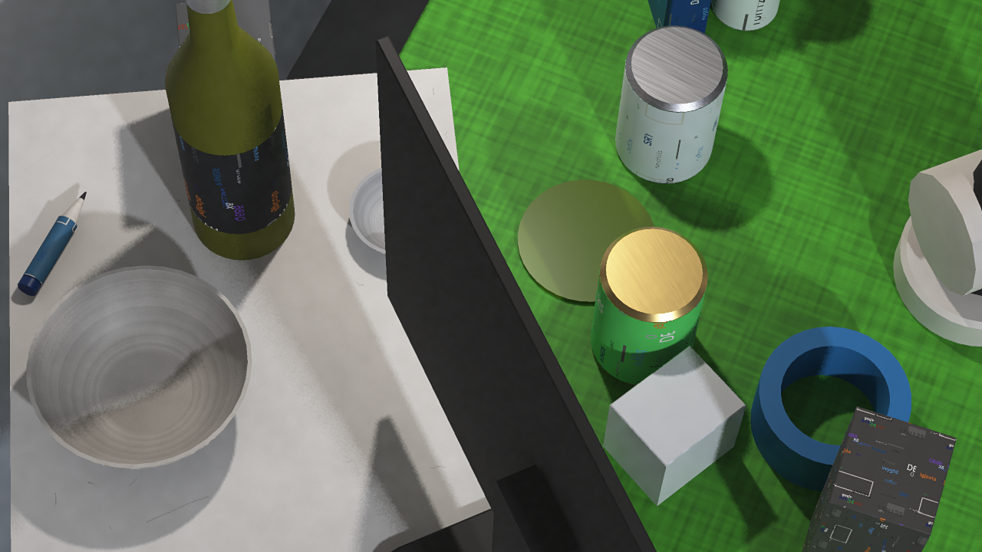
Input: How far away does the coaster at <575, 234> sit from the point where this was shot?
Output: 1.63 metres.
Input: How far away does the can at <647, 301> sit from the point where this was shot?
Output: 1.48 metres.
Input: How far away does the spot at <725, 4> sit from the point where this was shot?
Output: 1.70 metres.
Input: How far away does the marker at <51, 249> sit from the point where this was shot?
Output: 1.60 metres.
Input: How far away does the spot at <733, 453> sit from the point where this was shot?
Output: 1.55 metres.
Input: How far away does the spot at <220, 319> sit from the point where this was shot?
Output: 1.55 metres.
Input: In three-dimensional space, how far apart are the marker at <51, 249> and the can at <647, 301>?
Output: 0.44 metres.
